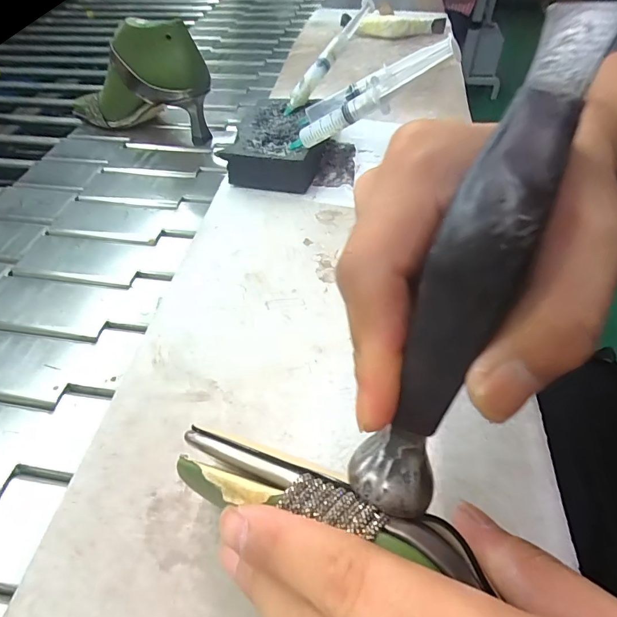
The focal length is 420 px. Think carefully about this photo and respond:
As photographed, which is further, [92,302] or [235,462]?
[92,302]

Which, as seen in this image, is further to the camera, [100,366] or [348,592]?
[100,366]

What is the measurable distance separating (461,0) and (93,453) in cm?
242.6

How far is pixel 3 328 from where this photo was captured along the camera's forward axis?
0.359 meters

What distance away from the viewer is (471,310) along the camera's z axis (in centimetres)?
11.1

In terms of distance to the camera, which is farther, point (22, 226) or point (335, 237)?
point (22, 226)

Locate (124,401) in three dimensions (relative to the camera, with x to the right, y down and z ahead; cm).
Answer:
(-11.0, 5.6, 24.6)

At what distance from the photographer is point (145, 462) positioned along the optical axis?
0.725ft

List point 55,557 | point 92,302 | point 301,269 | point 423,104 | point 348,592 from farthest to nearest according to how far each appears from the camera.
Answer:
1. point 423,104
2. point 92,302
3. point 301,269
4. point 55,557
5. point 348,592

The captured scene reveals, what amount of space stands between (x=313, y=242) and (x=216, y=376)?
142 millimetres

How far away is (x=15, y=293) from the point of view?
385mm

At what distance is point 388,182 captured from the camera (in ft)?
0.420

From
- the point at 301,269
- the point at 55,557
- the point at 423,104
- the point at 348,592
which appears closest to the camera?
the point at 348,592

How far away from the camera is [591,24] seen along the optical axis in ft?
0.437

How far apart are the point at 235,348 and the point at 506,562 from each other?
0.621ft

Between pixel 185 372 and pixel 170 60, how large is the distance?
435mm

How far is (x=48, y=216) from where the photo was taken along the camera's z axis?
1.525 feet

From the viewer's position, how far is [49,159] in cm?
56.2

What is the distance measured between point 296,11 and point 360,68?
1.925 feet

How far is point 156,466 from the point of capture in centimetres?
22.0

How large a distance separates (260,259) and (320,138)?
4.87 inches

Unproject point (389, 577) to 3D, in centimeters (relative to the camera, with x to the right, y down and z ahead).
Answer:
(2.0, 6.6, 10.1)

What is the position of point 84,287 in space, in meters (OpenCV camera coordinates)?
(-0.211, -0.020, 0.389)
